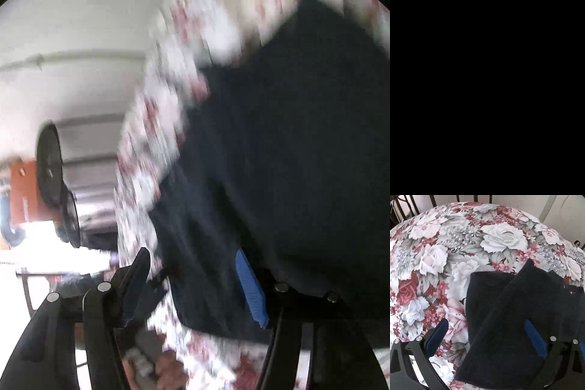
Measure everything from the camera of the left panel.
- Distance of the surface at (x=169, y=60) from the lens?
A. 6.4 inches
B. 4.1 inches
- A
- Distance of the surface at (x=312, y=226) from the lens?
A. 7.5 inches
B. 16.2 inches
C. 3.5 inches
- C
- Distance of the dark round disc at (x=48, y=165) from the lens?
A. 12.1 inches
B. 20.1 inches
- B
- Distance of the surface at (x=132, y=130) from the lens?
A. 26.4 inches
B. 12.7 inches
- B
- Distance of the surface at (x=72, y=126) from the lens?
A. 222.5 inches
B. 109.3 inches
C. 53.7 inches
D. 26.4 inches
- D
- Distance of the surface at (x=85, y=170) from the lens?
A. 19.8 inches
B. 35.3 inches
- B
